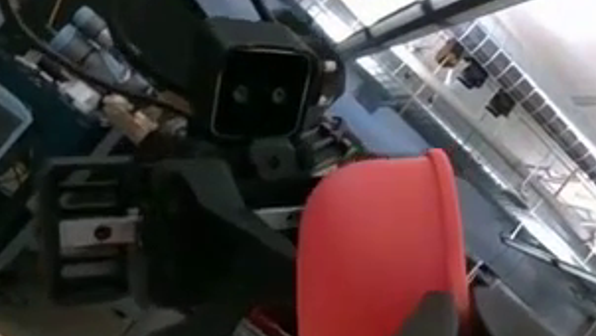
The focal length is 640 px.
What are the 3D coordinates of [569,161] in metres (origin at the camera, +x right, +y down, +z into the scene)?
(2.112, -0.059, 4.729)

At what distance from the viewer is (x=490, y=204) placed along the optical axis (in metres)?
4.97

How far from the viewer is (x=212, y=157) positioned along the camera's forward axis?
28.7 cm

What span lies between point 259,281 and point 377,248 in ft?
0.44

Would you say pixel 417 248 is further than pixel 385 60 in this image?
No

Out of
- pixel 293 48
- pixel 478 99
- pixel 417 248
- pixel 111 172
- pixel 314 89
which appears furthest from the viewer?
pixel 478 99

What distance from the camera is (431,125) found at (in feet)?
16.08

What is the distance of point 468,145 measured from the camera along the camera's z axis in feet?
16.04

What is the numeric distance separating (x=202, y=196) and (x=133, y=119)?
97.03 inches

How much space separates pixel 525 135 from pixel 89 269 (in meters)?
4.93

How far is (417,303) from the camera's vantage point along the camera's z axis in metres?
0.10

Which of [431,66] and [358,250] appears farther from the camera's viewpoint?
[431,66]

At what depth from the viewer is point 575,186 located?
4.79 m

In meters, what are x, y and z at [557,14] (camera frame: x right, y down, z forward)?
(1.588, -0.939, 3.767)

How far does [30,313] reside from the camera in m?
2.85

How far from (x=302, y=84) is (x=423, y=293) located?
0.22 m

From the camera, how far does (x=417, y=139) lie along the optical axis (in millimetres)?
4910

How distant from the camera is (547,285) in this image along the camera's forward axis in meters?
4.98

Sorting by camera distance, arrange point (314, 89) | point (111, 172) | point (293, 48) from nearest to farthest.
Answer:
1. point (111, 172)
2. point (293, 48)
3. point (314, 89)

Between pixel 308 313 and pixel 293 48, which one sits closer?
pixel 308 313

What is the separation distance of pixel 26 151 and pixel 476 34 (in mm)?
3015

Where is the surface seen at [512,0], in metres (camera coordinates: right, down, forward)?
(0.839, -0.652, 2.435)

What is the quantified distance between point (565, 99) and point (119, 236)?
4.53 m
